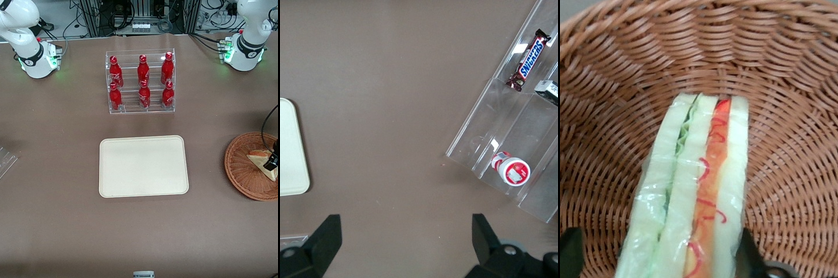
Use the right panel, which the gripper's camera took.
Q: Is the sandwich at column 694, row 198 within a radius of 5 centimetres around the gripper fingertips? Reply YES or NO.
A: YES
